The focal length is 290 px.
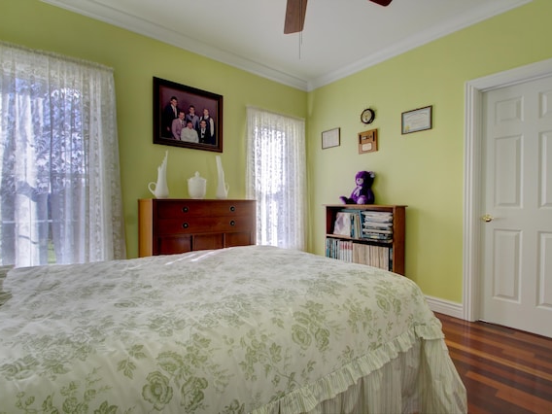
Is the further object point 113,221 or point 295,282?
point 113,221

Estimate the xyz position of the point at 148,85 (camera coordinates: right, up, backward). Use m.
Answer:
(-1.20, 1.15, -2.73)

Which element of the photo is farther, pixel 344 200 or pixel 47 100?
pixel 344 200

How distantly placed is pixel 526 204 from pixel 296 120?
262 cm

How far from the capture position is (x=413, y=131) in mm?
2862

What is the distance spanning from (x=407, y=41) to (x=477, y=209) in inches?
70.8

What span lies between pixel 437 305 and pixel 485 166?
1.35 m

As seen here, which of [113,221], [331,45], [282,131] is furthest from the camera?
[282,131]

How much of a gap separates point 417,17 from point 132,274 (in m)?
3.01

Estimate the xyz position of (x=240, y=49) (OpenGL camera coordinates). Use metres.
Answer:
(-0.38, 1.70, -3.11)

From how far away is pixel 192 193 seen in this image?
2.75m

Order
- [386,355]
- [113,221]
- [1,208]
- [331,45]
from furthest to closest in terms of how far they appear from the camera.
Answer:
1. [331,45]
2. [113,221]
3. [1,208]
4. [386,355]

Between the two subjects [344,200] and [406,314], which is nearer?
[406,314]

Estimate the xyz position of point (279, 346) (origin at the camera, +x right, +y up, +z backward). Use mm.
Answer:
(11, -392, -806)

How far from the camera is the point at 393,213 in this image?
2796mm

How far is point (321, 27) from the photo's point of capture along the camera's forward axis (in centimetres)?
267

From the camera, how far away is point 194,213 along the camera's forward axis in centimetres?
259

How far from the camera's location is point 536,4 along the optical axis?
213cm

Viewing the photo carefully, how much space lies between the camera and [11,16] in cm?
214

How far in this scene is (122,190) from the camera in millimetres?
2577

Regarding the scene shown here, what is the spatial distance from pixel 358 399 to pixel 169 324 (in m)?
0.72

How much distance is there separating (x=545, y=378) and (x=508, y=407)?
0.46 metres

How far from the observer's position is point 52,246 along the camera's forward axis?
7.30 feet
